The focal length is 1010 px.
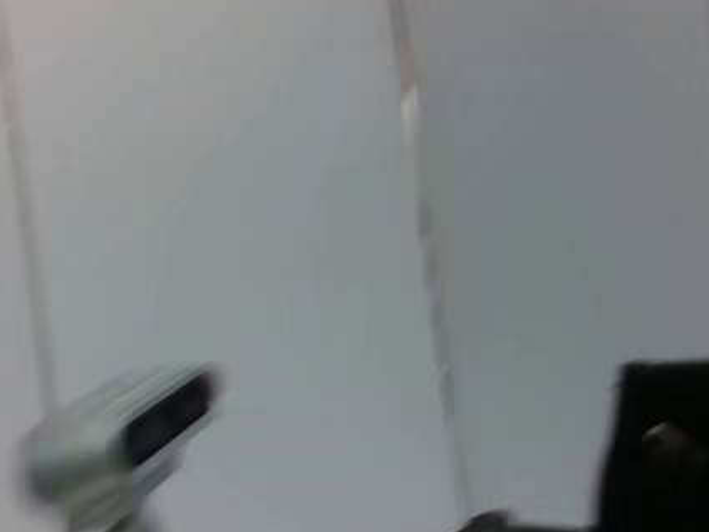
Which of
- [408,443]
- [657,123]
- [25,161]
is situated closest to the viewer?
[657,123]

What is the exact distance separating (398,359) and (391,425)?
0.215 feet

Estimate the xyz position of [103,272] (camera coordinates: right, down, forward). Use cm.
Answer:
(-21.9, 0.6, 88.8)

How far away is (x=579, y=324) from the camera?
85.1 cm

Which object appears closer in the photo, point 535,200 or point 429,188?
point 535,200

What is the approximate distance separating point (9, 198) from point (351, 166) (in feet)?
1.075

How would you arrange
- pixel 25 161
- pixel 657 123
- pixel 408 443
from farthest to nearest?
pixel 408 443 → pixel 25 161 → pixel 657 123

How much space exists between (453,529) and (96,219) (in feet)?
1.523

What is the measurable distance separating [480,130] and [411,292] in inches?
7.25

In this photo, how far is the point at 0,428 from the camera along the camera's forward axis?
0.840m

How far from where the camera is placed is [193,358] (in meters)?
0.914

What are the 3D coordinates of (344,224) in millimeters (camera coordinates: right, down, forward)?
(-10, -41, 1002)

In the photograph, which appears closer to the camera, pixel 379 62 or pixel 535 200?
pixel 535 200

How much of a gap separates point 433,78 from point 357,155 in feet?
0.345

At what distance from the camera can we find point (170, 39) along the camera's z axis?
943mm

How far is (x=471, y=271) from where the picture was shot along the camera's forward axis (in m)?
0.971

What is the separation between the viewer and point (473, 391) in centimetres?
98.3

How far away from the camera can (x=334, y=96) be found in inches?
40.01

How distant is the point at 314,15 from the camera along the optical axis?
3.337 ft

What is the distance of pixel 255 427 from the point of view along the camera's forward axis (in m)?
0.933

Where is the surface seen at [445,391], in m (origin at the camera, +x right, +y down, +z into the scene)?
(0.092, 0.128, 1.022)

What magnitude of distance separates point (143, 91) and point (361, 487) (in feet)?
1.387

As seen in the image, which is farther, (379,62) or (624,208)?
(379,62)
